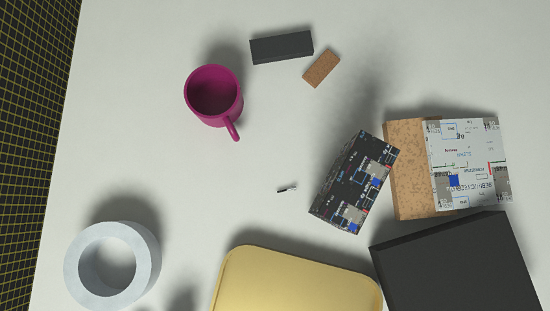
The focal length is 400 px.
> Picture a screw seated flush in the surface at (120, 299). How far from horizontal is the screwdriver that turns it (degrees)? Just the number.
90
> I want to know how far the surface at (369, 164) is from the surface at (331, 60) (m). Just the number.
0.215
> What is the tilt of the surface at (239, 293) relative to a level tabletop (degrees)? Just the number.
0
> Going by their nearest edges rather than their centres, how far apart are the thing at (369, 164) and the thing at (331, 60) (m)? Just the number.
0.096
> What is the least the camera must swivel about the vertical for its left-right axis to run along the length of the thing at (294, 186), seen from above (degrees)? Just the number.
14
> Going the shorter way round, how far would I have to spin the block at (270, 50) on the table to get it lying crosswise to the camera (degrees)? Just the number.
9
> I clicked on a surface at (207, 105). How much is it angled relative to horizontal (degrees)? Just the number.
0
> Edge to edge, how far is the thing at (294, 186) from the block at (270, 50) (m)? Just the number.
0.187
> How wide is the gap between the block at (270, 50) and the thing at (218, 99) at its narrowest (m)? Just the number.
0.040
